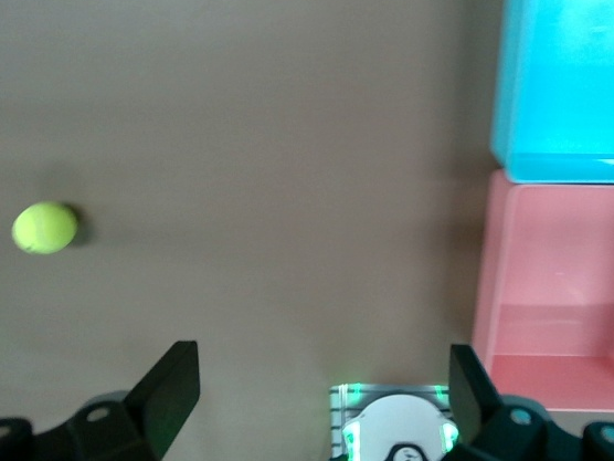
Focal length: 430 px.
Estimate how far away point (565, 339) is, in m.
0.65
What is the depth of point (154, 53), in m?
0.53
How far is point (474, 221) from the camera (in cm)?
59.1
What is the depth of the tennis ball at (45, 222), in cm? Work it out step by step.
Real span ≈ 6.7 cm
Edge pixels: (45, 202), (45, 253)
Span in the image = 253 - 202 = 51 px
Depth = focal length × real span / span in the image = 430 × 6.7 / 51 = 56.5 cm
